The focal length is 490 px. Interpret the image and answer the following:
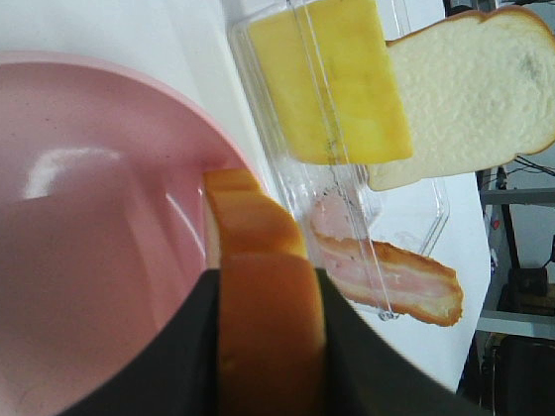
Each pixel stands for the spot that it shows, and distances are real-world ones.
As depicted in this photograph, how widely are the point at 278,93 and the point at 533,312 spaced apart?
3501 mm

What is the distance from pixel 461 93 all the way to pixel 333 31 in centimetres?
13.2

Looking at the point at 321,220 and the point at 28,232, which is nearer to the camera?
the point at 28,232

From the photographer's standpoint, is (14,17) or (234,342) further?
(14,17)

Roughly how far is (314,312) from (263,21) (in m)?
0.191

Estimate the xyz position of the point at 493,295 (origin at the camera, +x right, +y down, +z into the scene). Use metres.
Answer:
(1.360, 0.549, 3.212)

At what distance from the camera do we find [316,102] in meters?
0.240

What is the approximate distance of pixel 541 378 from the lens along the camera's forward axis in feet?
6.636

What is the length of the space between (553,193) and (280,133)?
2491 mm

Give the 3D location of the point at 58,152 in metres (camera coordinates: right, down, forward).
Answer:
(-0.075, -0.019, 0.166)

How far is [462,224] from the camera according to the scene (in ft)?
1.934

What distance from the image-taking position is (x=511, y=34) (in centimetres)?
29.1

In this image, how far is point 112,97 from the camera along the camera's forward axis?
0.545ft

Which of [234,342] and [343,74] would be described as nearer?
[234,342]

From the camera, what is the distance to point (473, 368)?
2466mm

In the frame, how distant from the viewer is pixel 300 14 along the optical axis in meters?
0.221

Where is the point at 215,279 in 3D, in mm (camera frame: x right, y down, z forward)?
(-14, 16, 110)

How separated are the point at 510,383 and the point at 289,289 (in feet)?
7.536

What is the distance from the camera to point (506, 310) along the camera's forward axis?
3380 millimetres

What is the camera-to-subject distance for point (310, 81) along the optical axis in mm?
237

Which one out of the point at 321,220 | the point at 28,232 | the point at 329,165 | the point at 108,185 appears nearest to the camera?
the point at 28,232

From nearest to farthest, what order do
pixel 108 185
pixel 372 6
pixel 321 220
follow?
1. pixel 108 185
2. pixel 372 6
3. pixel 321 220

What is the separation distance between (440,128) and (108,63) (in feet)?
0.775
